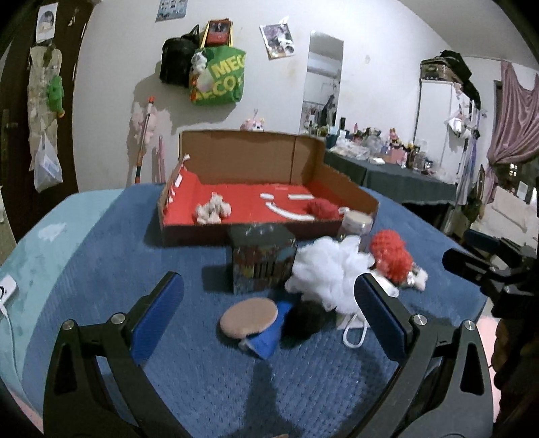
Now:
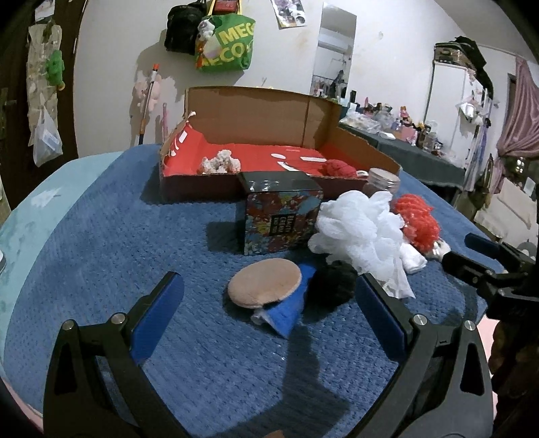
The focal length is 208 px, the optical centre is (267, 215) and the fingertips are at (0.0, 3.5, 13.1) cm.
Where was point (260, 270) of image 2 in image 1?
[246, 307]
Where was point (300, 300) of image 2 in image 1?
[278, 331]
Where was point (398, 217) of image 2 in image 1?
[366, 258]
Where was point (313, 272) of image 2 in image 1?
[290, 307]
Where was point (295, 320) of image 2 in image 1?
[273, 347]
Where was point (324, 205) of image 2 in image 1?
[299, 251]
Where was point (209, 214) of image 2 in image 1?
[203, 257]
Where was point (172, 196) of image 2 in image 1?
[171, 240]
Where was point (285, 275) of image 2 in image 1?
[264, 312]
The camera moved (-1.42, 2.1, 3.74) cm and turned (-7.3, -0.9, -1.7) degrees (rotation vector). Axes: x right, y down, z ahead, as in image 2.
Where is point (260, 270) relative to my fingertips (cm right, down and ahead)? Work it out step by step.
Same point in image 1: (246, 307)
Lens distortion: too large to triangulate
Depth ~ 15.1 cm
Right of the camera = (x - centre x) * depth / focal length = (260 - 267) * 15.1 / 208 = -0.5 cm
Down from the camera = (y - centre y) * depth / focal length = (270 - 215) * 15.1 / 208 = 4.0 cm
Offset = (right, down, depth) - fingertips = (-0.5, 4.0, 15.1) - (0.0, 3.5, 13.1) = (-0.5, 0.5, 2.0) cm
Between the fingers? no
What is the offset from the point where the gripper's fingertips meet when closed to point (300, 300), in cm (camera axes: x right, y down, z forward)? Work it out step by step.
Same point in image 1: (278, 331)
Lens distortion: too large to triangulate
Depth ~ 13.7 cm
Right of the camera ~ 2.3 cm
Down from the camera ~ 6.0 cm
Offset = (right, down, depth) - fingertips = (2.3, 6.0, 13.7) - (0.0, 3.5, 13.1) = (2.3, 2.5, 0.6) cm
Between the fingers? no
